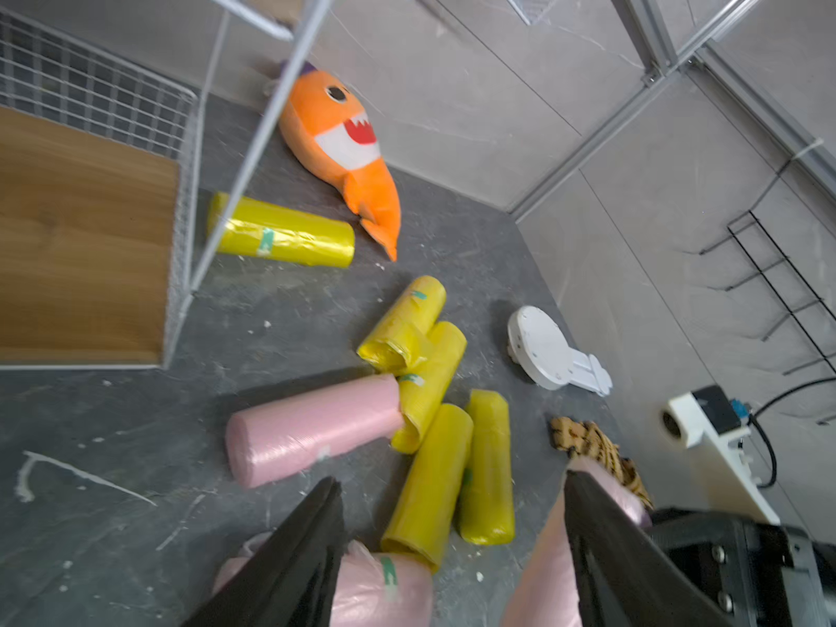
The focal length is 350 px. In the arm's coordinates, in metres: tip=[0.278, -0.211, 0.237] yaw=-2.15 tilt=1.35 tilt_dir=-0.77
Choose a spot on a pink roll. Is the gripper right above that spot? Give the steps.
Pink roll: at (308, 427)
Spot straight below the gripper: (220, 605)
Gap right in the picture ~ 0.007 m
Gap up in the picture ~ 0.092 m
Picture right, in the arm's axes = (cos(yaw), sin(yaw)) = (cos(-2.15), sin(-2.15)) = (-0.547, -0.837)
Picture up, in the arm's axes = (-sin(yaw), cos(yaw)) = (0.837, -0.547)
Move = gap right * picture right + gap up * picture up = 0.007 * (-0.547, -0.837) + 0.092 * (0.837, -0.547) = (0.073, -0.056) m
New position = tip + move = (0.278, -0.211) + (0.073, -0.056) = (0.351, -0.267) m
Length of the move = sqrt(0.073**2 + (-0.056)**2) = 0.092 m
Lined up (within 0.02 m)? 0.092 >= 0.02, so no
